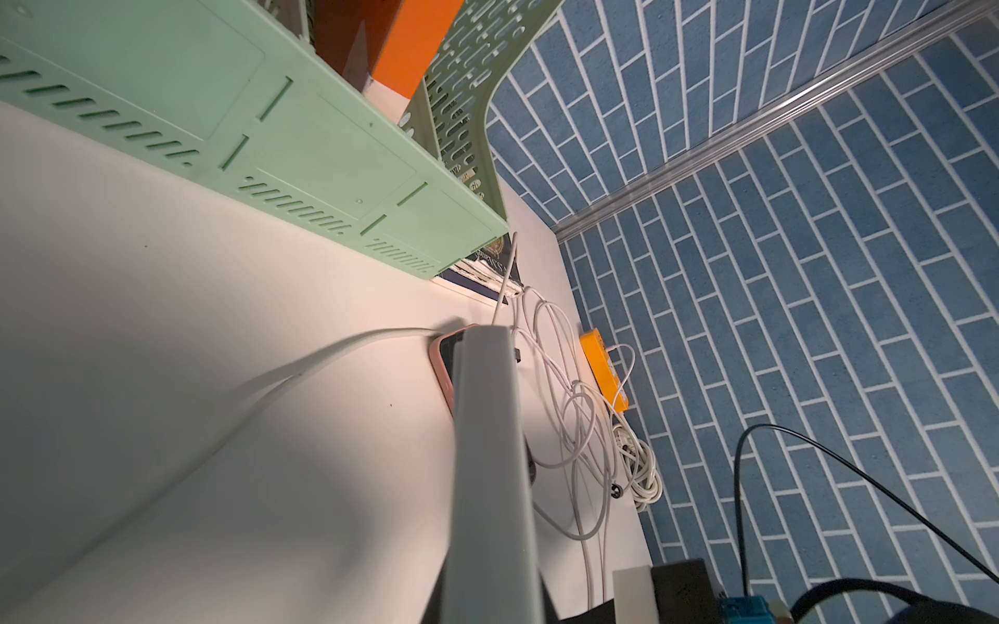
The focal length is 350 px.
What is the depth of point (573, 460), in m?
0.437
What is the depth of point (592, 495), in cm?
45.7
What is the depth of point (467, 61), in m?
0.298
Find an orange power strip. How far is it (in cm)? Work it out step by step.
Location: (594, 352)
Endpoints: (587, 333), (621, 412)
Apparent size = sqrt((621 - 587)^2 + (412 - 333)^2) = 86 px
Real size ≈ 15.3 cm
Distance from the camera = focal length * real size / apparent size = 350 * 15.3 / 86 = 62.3 cm
